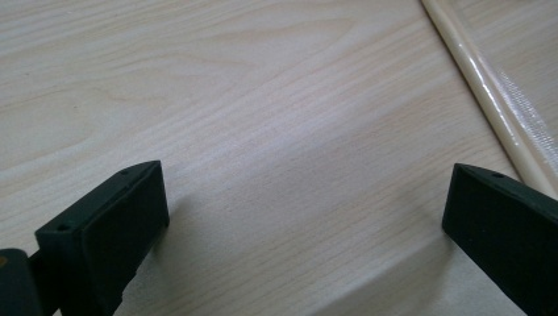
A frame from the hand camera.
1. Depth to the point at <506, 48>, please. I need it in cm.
Somewhere near 13.4 cm.
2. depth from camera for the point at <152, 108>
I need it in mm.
I'd say 118 mm.
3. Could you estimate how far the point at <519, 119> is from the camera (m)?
Roughly 0.116 m.
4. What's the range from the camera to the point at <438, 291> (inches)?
Close to 3.5 in.
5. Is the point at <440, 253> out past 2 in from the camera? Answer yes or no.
Yes.
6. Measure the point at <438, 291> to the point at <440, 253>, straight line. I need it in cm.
Looks like 1.2 cm.
